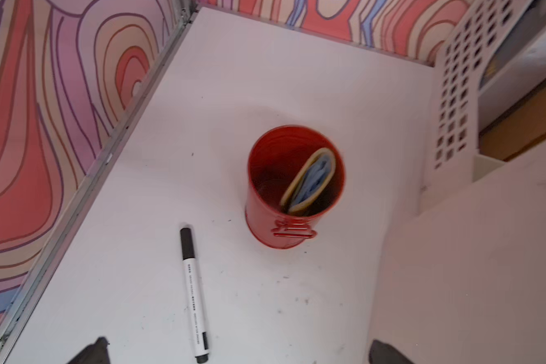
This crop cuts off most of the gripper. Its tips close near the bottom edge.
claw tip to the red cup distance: 23.7cm.
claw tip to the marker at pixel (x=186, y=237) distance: 26.3cm.
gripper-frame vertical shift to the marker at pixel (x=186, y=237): Down: 10.5cm.
